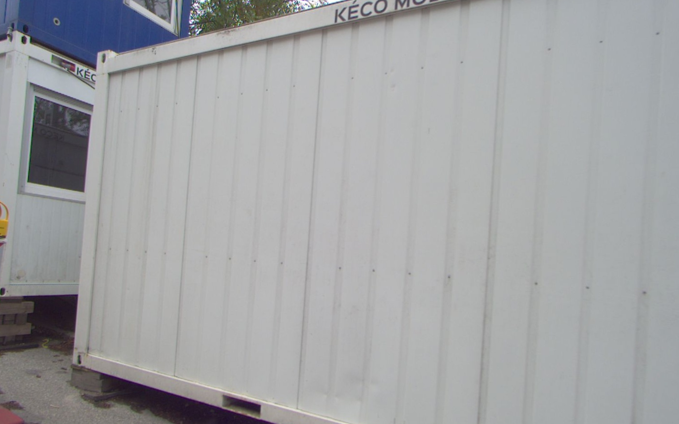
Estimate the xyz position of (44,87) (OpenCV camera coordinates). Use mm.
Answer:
(-3434, -1375, 5444)

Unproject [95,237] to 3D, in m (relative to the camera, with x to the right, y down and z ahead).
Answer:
(-2.24, 0.22, 4.20)

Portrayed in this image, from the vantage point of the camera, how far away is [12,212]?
5.06 metres

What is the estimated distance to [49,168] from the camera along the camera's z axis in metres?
7.36

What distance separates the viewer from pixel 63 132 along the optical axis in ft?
27.6

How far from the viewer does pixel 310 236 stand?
3.15 metres

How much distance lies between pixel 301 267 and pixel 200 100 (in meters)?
1.59

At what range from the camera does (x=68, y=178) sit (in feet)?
25.0

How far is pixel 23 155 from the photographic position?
5206mm

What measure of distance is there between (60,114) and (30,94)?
303 centimetres

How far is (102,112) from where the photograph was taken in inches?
169

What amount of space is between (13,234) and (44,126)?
4461 mm

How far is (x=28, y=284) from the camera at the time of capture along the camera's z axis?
5213 mm

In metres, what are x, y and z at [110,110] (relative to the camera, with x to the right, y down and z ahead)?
(-2.10, -0.87, 4.27)

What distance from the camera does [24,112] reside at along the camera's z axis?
5.24 metres
